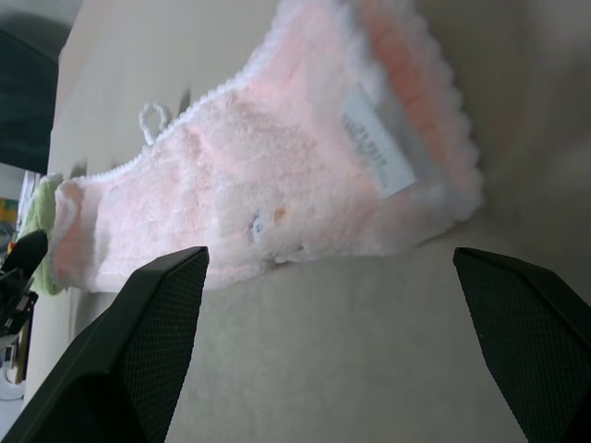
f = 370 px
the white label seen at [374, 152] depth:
4 inches.
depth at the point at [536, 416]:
3 inches.
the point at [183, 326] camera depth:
3 inches.
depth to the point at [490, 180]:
4 inches.
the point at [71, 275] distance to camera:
14 inches.
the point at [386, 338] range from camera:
5 inches.
